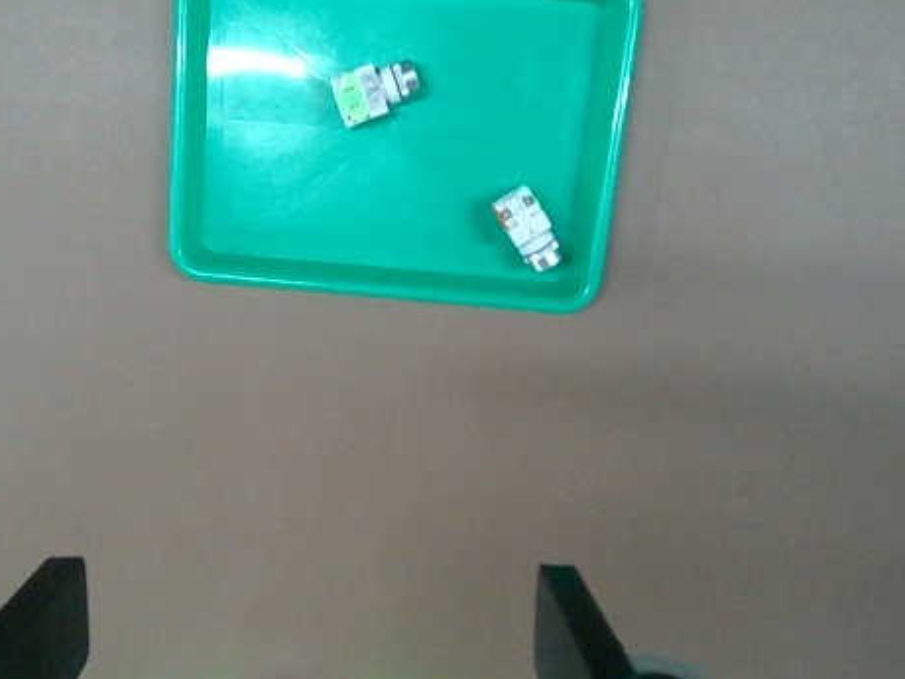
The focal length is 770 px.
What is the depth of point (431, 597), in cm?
68.6
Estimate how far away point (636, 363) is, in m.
0.628
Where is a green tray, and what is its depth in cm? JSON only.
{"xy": [296, 199], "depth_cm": 61.0}
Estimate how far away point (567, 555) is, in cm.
67.0
